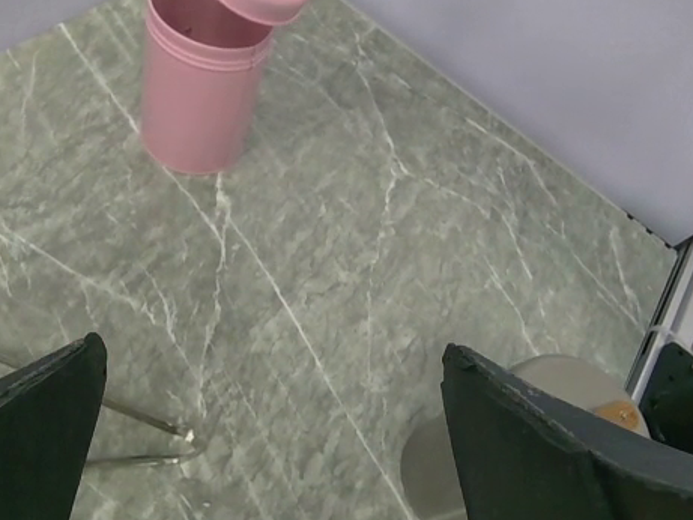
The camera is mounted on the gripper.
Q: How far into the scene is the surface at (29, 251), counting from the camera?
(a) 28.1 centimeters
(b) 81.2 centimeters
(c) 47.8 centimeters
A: (c) 47.8 centimeters
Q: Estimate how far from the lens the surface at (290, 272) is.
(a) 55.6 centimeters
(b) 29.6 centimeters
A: (a) 55.6 centimeters
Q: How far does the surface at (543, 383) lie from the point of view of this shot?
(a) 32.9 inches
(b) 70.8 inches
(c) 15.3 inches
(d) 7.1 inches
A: (c) 15.3 inches
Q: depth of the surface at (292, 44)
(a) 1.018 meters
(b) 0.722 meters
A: (b) 0.722 meters
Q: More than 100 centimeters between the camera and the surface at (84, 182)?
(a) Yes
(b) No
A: (b) No
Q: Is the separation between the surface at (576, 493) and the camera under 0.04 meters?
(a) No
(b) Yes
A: (a) No
